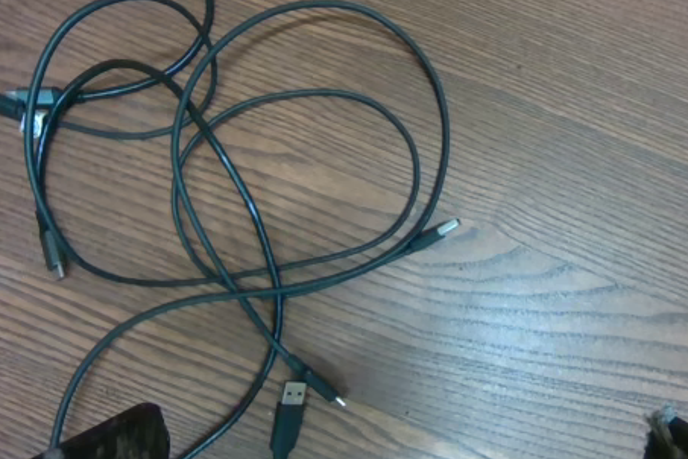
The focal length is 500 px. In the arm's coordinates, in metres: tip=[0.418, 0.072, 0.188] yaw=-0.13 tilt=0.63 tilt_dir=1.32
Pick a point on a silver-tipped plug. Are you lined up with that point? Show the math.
Silver-tipped plug: pixel (445, 227)
Going straight down, the gripper lands at: (380, 375)
Offset right in the image ≈ 0.037 m
Offset up in the image ≈ 0.088 m
Image right, in the arm's axes = (cos(yaw), sin(yaw)) = (cos(-0.13), sin(-0.13)) = (0.992, -0.130)
Image up, in the arm's axes = (-sin(yaw), cos(yaw)) = (0.130, 0.992)
Move = offset right × image right + offset up × image up = 0.037 × (0.992, -0.130) + 0.088 × (0.130, 0.992) = (0.048, 0.082) m
New position = tip + move = (0.418, 0.072) + (0.048, 0.082) = (0.466, 0.154) m
Length of the move = √(0.048² + 0.082²) = 0.095 m
Lined up (within 0.02 m)? 0.095 ≥ 0.02, so no
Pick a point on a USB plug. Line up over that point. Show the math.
USB plug: pixel (290, 397)
Going straight down, the gripper lands at: (380, 375)
Offset right in the image ≈ -0.049 m
Offset up in the image ≈ -0.011 m
Image right, in the arm's axes = (cos(yaw), sin(yaw)) = (cos(-0.13), sin(-0.13)) = (0.992, -0.130)
Image up, in the arm's axes = (-sin(yaw), cos(yaw)) = (0.130, 0.992)
Move = offset right × image right + offset up × image up = -0.049 × (0.992, -0.130) + (-0.011) × (0.130, 0.992) = (-0.050, -0.005) m
New position = tip + move = (0.418, 0.072) + (-0.050, -0.005) = (0.368, 0.067) m
Length of the move = √((-0.050)² + (-0.005)²) = 0.050 m
Lined up to begin with (within 0.02 m)? 0.050 ≥ 0.02, so no
